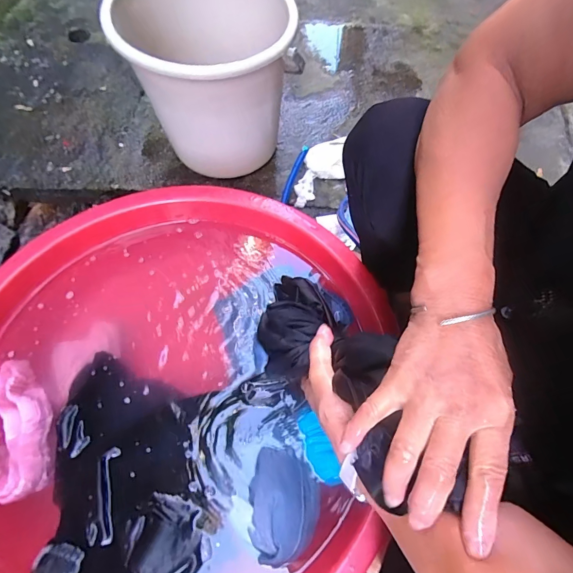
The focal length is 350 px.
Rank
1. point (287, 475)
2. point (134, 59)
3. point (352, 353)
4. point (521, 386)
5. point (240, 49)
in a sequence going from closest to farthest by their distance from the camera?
point (521, 386)
point (352, 353)
point (287, 475)
point (134, 59)
point (240, 49)

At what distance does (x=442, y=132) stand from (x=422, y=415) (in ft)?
0.72

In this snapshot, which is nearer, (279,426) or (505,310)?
(505,310)

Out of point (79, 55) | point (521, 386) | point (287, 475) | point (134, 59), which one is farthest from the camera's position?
point (79, 55)

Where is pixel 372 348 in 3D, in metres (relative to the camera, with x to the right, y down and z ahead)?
(0.082, 0.058, 0.324)

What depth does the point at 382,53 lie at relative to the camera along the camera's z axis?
3.265 ft

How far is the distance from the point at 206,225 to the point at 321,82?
592mm

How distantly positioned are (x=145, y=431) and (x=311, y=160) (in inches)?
25.82

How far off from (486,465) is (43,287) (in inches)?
26.32

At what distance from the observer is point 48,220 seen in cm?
95.9

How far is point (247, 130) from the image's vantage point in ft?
2.31

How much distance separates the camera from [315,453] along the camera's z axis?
51.3cm

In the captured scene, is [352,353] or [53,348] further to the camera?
[53,348]

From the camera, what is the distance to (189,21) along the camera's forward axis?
0.73 meters

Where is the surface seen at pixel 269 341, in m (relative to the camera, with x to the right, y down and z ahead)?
(-0.018, 0.069, 0.445)

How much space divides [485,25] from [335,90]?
762 millimetres

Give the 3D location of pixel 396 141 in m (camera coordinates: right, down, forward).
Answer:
(0.108, -0.141, 0.331)

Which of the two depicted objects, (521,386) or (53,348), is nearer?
(521,386)

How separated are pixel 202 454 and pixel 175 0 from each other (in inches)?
32.27

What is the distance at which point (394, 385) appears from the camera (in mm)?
255

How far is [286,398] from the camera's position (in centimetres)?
54.6

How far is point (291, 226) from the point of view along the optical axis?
2.015ft

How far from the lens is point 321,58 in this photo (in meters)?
1.00
